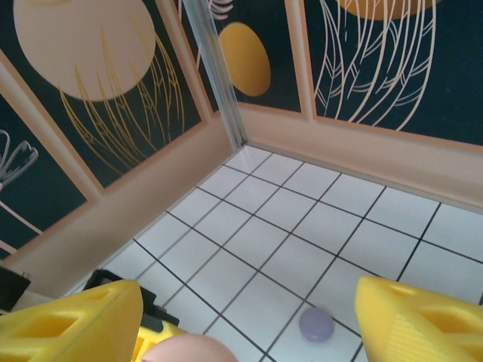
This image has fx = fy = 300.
the lilac case width estimate ... 2.0 inches.
